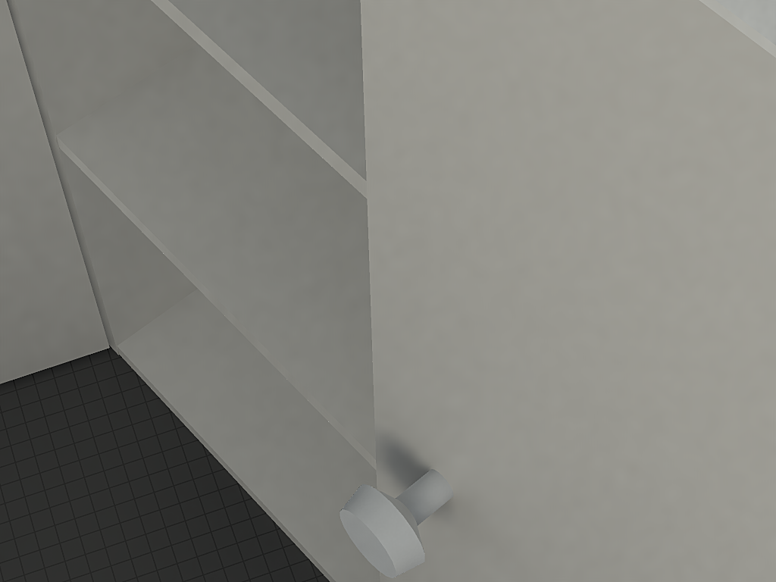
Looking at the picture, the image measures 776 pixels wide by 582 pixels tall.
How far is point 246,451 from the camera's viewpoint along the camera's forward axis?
0.736 m

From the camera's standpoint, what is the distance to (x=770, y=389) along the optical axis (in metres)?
0.296

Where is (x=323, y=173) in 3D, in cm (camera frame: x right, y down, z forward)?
(-2.4, -4.4, 62.1)

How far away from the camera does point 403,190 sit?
37.0cm

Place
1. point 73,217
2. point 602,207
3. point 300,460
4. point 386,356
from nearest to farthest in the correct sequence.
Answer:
1. point 602,207
2. point 386,356
3. point 73,217
4. point 300,460

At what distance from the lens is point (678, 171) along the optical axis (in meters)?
0.277

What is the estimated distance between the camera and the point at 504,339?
375 millimetres

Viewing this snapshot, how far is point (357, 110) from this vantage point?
0.436 meters

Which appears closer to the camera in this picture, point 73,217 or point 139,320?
point 73,217

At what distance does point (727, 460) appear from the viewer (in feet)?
1.065

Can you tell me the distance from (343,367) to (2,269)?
191 millimetres

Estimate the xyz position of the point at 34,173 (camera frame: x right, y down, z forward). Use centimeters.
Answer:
(-13.9, -4.6, 65.1)

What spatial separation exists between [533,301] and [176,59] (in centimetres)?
33.5

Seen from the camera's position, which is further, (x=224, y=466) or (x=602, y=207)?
(x=224, y=466)

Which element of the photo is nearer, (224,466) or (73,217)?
(73,217)

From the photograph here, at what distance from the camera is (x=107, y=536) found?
723mm

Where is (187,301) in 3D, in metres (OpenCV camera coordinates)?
(-0.095, 0.005, 0.779)

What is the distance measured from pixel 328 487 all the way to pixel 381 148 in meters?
0.379

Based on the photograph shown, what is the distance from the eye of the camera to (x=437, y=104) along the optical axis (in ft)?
1.090

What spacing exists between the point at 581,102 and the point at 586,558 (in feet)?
0.531

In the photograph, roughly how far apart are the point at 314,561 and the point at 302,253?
169mm

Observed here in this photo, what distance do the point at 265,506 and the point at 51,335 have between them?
0.412ft

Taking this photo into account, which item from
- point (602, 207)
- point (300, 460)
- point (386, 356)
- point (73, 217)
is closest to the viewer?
point (602, 207)
